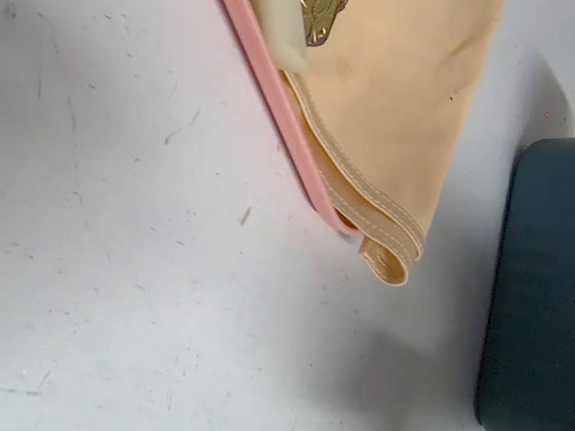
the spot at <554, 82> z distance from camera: 0.546 m
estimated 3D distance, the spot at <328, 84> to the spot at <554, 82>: 0.376 m
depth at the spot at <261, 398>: 0.235 m
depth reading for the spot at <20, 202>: 0.130 m
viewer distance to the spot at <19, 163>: 0.129 m
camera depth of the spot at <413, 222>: 0.258 m
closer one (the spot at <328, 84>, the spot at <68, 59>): the spot at <68, 59>
